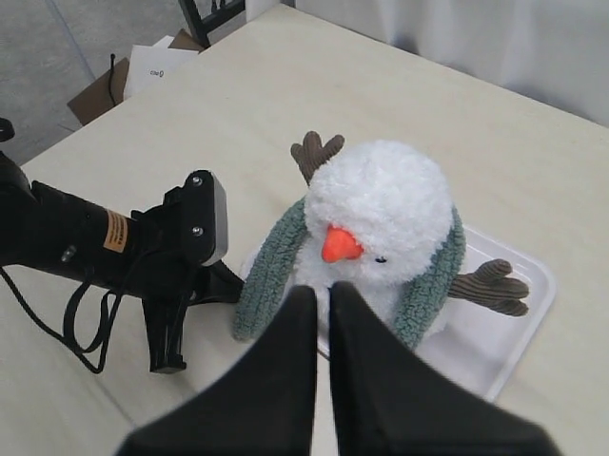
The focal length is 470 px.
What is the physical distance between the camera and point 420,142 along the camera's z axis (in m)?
0.578

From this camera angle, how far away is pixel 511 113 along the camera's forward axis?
23.24 inches

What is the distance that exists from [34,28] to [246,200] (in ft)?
7.686

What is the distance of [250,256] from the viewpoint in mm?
496

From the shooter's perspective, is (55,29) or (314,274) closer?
(314,274)

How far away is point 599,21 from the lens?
0.494 m

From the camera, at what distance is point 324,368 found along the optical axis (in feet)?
1.377

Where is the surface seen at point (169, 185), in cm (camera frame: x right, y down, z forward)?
(-16.5, -3.0, 58.1)

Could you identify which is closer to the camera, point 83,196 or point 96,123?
point 83,196

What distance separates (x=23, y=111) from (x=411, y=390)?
2210 millimetres

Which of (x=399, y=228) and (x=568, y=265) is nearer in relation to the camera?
(x=399, y=228)

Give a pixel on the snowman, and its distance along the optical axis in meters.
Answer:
[381, 203], 0.267 meters

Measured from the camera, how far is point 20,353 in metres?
0.459

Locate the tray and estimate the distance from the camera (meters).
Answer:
[522, 332], 0.419 meters

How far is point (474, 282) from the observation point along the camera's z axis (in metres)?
0.325

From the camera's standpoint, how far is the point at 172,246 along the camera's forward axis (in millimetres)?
332

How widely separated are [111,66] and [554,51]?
1103 millimetres

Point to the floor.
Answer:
(71,55)

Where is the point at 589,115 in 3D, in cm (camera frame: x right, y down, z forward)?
(34.2, -11.3, 56.6)

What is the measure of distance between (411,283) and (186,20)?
3.599ft
